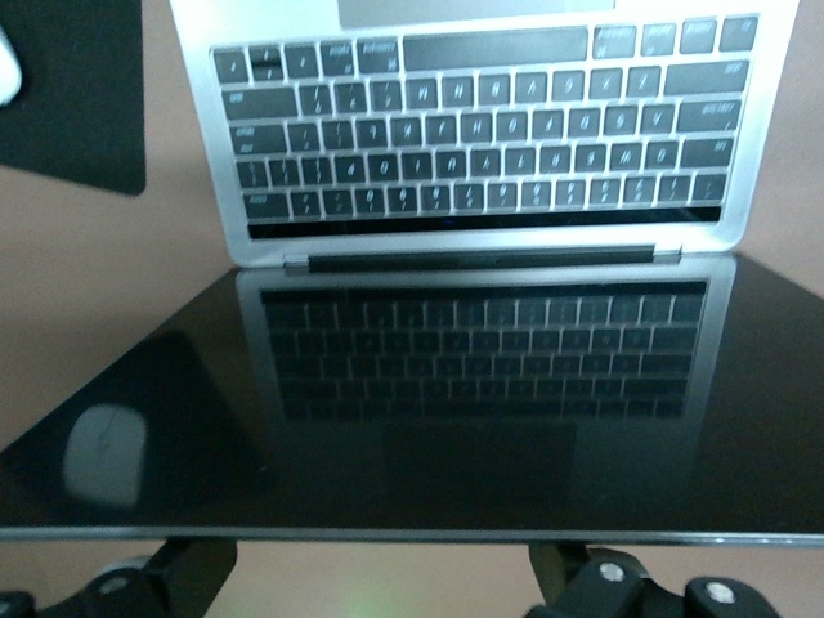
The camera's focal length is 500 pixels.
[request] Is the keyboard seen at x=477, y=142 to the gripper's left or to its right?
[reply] Hmm, right.
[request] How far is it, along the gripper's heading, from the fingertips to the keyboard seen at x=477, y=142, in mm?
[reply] Roughly 118 millimetres ahead of the tips.
